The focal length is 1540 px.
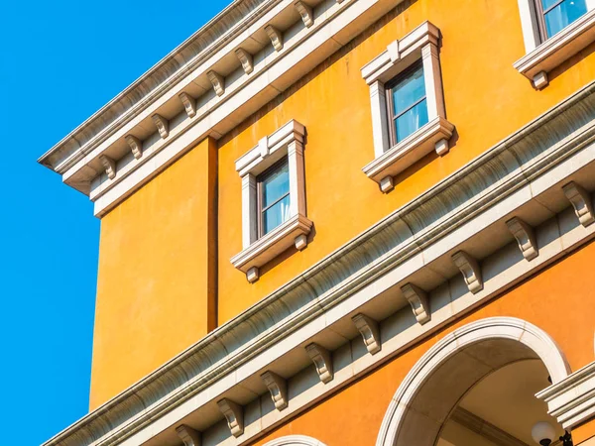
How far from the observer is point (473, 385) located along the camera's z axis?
17.1 m

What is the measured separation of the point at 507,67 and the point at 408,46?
168 centimetres

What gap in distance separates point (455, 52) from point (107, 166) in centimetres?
635

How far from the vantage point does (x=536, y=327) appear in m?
15.9

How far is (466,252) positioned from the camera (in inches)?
658

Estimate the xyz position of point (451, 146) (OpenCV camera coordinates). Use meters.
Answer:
(1.81, -0.90, 18.02)

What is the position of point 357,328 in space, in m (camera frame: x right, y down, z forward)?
(0.68, 1.20, 17.50)

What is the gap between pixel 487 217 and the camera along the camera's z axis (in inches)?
648

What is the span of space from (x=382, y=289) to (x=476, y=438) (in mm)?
3241

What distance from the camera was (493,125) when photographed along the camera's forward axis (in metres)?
17.6

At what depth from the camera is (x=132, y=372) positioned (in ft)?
67.9

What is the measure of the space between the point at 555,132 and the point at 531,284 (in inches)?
63.9

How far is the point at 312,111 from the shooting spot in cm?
2025

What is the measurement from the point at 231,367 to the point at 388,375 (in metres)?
2.17

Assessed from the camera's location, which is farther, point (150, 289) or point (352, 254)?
point (150, 289)

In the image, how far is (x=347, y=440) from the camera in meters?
17.2

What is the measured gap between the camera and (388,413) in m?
16.9

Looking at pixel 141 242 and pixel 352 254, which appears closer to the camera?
pixel 352 254

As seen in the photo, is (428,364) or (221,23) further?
(221,23)

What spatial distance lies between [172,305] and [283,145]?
2.64 m

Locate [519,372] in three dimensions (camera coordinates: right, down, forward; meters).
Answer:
(2.69, 1.81, 18.70)
